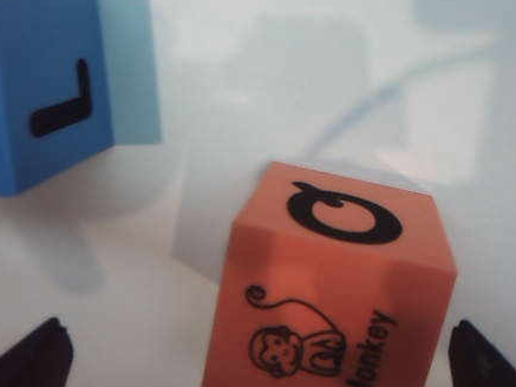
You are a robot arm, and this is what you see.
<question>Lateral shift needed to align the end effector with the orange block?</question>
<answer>right 1.2 cm</answer>
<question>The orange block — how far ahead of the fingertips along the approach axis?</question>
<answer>2.0 cm</answer>
